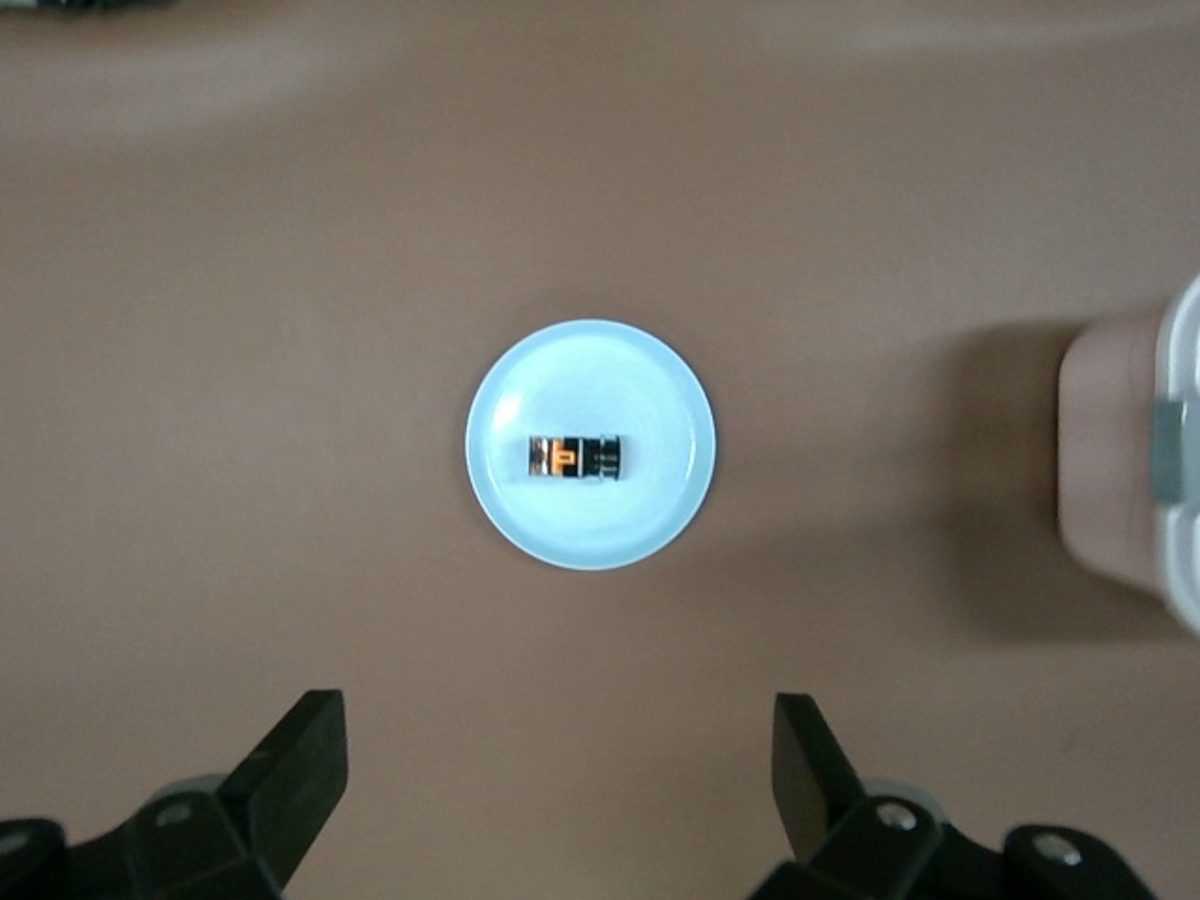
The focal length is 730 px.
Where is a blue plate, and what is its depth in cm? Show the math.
Location: (589, 375)
Endpoints: (465, 445), (715, 445)
Size in the image = 715 - 465 = 250 px
Real size: about 18.8 cm
Depth = focal length * real size / size in the image = 730 * 18.8 / 250 = 54.9 cm
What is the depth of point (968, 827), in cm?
58.2
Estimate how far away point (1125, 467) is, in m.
0.476
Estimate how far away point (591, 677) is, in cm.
56.7
